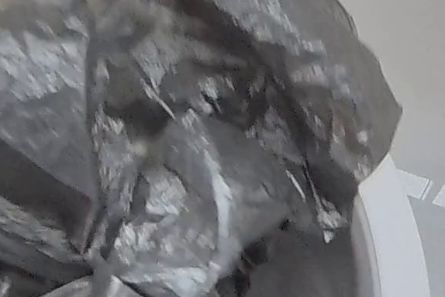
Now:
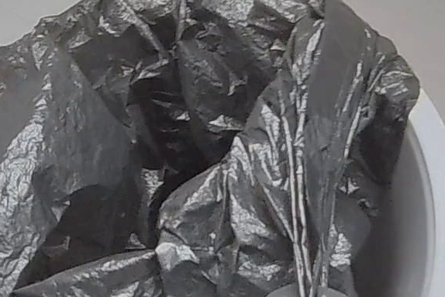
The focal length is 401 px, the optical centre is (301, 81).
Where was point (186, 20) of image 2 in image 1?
moved
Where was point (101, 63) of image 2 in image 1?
moved
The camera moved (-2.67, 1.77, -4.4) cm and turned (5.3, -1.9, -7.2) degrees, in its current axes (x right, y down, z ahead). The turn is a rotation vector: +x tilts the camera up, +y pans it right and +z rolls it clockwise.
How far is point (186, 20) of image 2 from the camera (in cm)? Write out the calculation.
Same point in image 1: it moved, so can't triangulate
Depth ≈ 19.4 cm
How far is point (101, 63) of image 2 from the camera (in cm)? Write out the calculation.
Same point in image 1: it moved, so can't triangulate
Depth ≈ 22.0 cm
